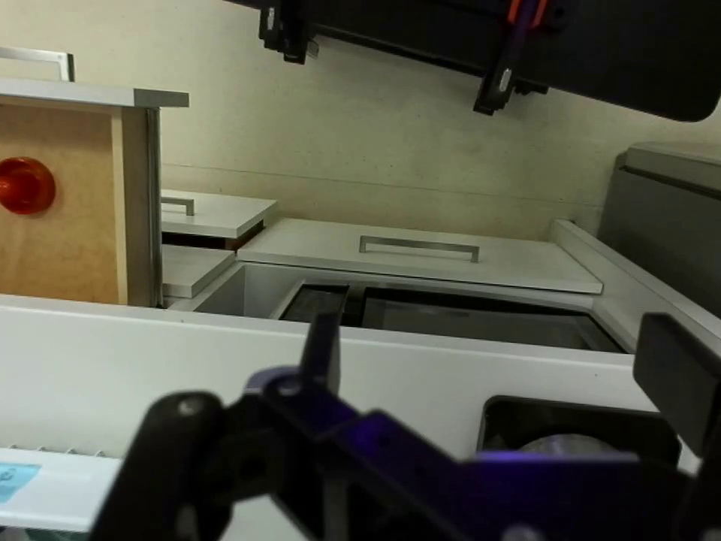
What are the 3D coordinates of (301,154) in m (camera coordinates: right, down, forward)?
(-0.157, -0.312, 1.488)

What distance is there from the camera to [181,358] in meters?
0.627

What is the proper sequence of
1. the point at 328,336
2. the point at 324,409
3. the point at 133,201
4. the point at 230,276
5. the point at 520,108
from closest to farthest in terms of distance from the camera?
1. the point at 324,409
2. the point at 328,336
3. the point at 133,201
4. the point at 230,276
5. the point at 520,108

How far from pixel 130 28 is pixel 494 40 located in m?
1.249

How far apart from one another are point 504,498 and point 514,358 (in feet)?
1.736

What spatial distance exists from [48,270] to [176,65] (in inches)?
34.04

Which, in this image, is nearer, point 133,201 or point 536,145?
point 133,201

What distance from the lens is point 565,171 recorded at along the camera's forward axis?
56.89 inches

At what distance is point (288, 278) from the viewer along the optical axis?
105.0 centimetres

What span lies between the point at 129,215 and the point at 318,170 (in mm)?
848

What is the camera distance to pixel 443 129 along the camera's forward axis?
4.701ft

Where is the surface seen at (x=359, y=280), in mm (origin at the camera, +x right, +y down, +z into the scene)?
(-2, 19, 1040)

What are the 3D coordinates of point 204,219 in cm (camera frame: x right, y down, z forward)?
(-30.8, -10.0, 110.5)

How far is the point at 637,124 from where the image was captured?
1.393 metres

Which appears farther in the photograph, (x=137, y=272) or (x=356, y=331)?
(x=137, y=272)

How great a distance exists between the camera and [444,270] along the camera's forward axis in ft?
3.481

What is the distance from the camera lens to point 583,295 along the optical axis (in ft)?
3.395

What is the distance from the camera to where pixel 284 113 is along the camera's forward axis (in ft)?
4.814

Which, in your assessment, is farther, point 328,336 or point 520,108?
point 520,108

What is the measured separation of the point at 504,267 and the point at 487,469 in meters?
1.065

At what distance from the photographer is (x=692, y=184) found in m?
1.087

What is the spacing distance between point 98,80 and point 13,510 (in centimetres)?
125.6

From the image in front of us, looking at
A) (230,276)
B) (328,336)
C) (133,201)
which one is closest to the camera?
(328,336)
